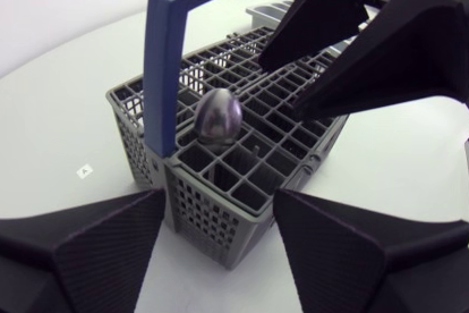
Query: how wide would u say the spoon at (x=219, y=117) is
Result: 2.8 cm
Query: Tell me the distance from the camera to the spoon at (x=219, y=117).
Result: 14.7 cm
